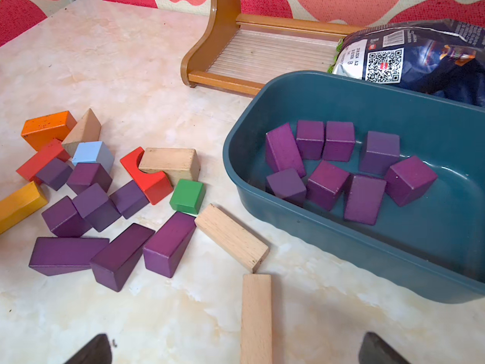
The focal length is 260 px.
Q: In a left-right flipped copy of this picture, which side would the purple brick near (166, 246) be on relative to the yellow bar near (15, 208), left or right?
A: Left
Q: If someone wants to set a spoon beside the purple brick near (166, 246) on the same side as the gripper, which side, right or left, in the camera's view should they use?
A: Right
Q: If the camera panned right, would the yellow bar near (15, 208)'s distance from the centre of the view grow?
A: Yes
